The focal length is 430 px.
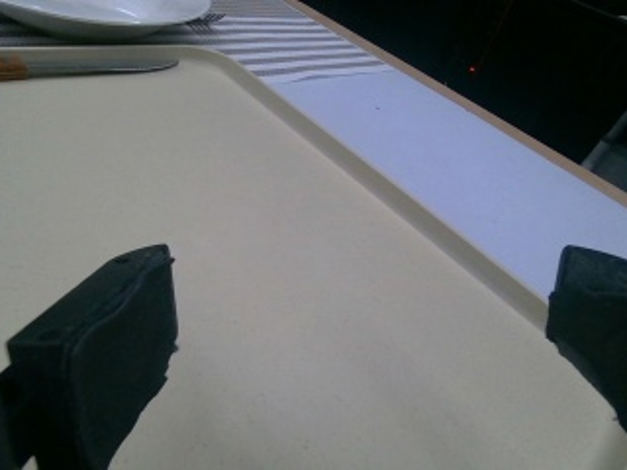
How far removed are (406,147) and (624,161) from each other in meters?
1.489

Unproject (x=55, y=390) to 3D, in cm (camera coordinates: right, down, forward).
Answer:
(-3.6, 2.2, 5.9)

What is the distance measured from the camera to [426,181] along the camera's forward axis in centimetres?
31.0

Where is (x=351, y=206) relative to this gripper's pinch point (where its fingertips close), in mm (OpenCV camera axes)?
(11, -24, 145)

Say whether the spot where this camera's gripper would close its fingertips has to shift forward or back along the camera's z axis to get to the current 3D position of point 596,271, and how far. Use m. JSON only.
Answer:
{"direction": "back", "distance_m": 0.033}

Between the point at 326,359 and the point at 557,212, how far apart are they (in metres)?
0.247

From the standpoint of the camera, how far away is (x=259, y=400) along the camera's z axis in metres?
0.155

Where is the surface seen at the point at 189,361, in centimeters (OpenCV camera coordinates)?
(-4.6, 4.7, 15.9)

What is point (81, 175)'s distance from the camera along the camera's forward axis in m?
0.217

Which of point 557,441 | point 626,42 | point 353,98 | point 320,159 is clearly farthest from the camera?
point 626,42

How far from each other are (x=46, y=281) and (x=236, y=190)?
10.4 centimetres

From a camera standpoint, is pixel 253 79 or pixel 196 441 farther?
pixel 253 79

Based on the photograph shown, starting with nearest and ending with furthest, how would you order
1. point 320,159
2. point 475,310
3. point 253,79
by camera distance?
point 475,310 → point 320,159 → point 253,79

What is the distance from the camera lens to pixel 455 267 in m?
0.240

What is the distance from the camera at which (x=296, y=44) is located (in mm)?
463

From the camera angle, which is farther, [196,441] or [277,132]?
[277,132]

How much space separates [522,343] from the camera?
209mm

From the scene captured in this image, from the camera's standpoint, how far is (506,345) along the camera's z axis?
20.5cm

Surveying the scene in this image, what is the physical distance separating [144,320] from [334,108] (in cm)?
31.5

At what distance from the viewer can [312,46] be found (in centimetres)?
47.1

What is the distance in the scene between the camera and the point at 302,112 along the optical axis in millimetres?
309

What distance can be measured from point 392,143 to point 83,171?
0.729 ft

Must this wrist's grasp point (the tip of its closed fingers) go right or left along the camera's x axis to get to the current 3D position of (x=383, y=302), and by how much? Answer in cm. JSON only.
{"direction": "right", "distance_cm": 2.2}

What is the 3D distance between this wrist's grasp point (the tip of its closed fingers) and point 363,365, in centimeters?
8.2

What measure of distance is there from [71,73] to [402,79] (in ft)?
1.065

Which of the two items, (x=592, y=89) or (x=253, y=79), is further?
(x=592, y=89)

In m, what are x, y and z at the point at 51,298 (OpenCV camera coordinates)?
(-0.099, 0.024, 0.163)
